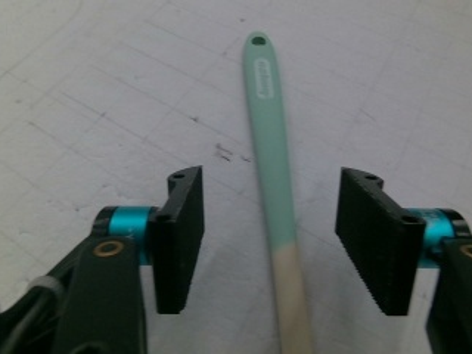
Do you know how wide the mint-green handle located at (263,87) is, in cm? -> 1.3 cm
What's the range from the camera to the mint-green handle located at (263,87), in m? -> 0.142 m
